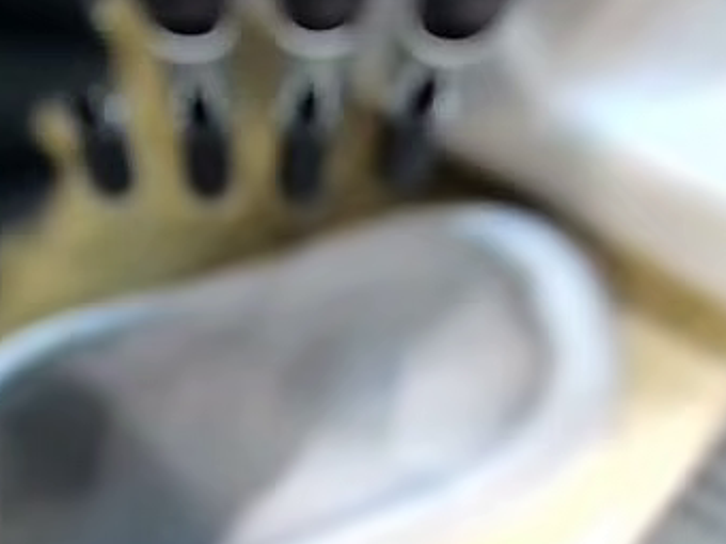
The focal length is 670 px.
Operator: Compared with the spot at (633, 37), is the spot at (45, 105) farther from the camera? Yes or no?
Robot: no
Operator: Give me the depth of the spot at (588, 402). [centimetres]
Robot: 22.6 centimetres
Operator: So how far is the spot at (45, 88) from the spot at (686, 148) in centimetres?
Robot: 16.3 centimetres
